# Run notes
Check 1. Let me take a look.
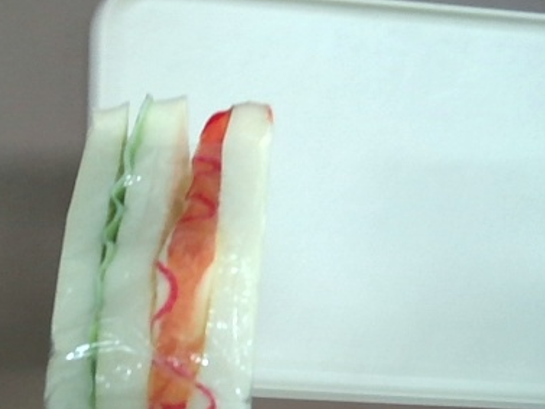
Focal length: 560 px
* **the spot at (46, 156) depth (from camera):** 35.5 cm
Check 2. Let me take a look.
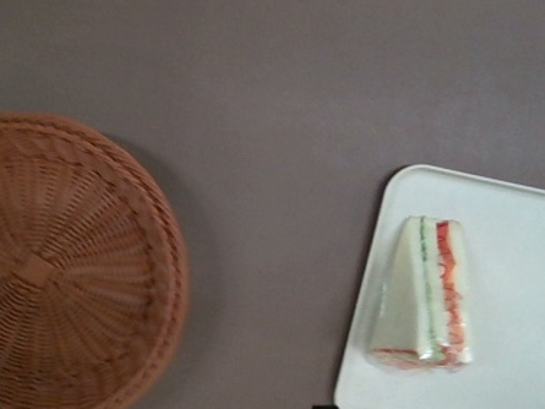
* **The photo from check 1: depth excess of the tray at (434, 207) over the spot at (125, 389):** 28.1 cm
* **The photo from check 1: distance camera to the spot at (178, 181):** 12.9 cm
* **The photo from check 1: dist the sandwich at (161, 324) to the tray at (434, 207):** 30.6 cm
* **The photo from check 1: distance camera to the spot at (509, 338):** 41.5 cm
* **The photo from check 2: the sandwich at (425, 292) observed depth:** 53.3 cm
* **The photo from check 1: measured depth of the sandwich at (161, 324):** 11.2 cm
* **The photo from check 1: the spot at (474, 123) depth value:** 38.0 cm
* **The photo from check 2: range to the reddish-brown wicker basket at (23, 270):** 51.7 cm
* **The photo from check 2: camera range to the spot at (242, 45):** 52.8 cm
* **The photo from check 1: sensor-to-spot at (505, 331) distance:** 41.3 cm
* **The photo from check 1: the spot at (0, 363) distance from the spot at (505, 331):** 36.1 cm
